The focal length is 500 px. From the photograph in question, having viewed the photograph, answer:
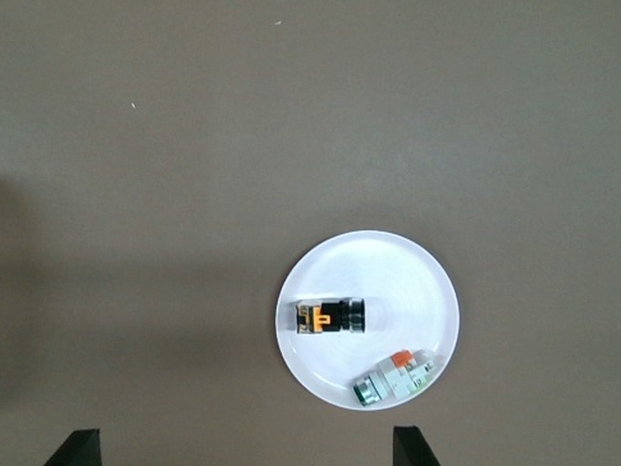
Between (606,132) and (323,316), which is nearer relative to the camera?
(323,316)

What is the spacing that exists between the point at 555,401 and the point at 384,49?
1.330 feet

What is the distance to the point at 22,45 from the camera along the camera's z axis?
1.614 feet

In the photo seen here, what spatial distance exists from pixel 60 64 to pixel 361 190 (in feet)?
1.087

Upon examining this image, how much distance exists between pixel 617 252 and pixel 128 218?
19.84 inches

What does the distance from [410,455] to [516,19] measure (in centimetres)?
49.7

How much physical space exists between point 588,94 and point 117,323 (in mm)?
534

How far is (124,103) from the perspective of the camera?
0.498 m

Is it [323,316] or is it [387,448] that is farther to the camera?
[387,448]

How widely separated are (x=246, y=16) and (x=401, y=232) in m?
0.267

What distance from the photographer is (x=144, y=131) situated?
0.500 meters

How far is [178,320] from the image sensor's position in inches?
20.10

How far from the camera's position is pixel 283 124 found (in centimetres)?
50.5

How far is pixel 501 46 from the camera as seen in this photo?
20.02 inches

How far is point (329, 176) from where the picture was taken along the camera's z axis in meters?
0.509

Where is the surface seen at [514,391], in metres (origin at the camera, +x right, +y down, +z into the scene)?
(0.214, 0.167, 0.526)

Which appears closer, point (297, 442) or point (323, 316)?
point (323, 316)

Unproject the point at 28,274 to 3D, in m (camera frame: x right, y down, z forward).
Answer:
(-0.298, 0.044, 0.503)

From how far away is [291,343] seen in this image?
1.669 feet

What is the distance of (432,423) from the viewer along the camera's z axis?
525 mm

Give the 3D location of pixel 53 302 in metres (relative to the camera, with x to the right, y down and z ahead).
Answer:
(-0.273, 0.074, 0.505)
